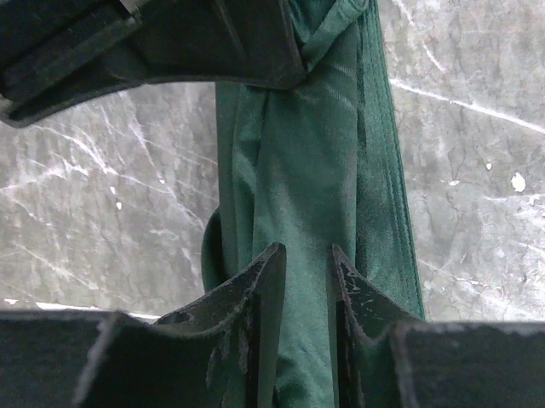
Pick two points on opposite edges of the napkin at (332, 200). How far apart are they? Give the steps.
Physical size ≈ 10.9 cm
Endpoints: (211, 218), (406, 190)
Size in pixels = √((406 - 211)² + (218 - 190)²) = 197 px
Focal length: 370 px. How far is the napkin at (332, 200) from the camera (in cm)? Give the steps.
Depth = focal length · physical size / size in pixels = 370 · 10.9 / 197 = 20.5 cm
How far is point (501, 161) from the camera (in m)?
0.17
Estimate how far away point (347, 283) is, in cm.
9.8
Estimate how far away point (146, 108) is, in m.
0.22
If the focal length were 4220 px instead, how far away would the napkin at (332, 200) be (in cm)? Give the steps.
Depth = focal length · physical size / size in pixels = 4220 · 10.9 / 197 = 233.5 cm
